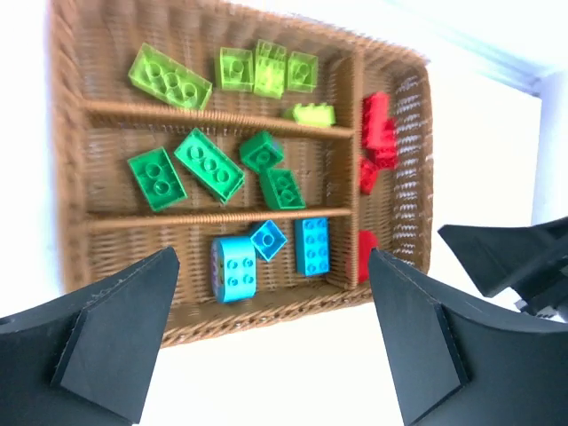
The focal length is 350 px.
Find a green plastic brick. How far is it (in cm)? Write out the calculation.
Location: (154, 73)
Endpoints: (159, 98), (180, 64)
Apparent size = √((180 − 159)² + (98 − 64)²) = 40 px
Physical size ≈ 3.6 cm
Depth = focal length × physical size ÷ apparent size = 350 × 3.6 ÷ 40 = 31.5 cm
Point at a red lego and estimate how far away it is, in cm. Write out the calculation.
Location: (367, 169)
Endpoints: (368, 160), (368, 193)
Apparent size = 193 − 160 = 33 px
Physical size ≈ 4.1 cm
Depth = focal length × physical size ÷ apparent size = 350 × 4.1 ÷ 33 = 43.5 cm
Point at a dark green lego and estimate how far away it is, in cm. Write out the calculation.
Location: (261, 151)
Endpoints: (245, 164), (276, 142)
Apparent size = √((276 − 245)² + (164 − 142)²) = 38 px
Physical size ≈ 3.9 cm
Depth = focal length × physical size ÷ apparent size = 350 × 3.9 ÷ 38 = 35.9 cm
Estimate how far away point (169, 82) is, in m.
0.308
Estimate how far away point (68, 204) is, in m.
0.245
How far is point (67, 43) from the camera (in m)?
0.241
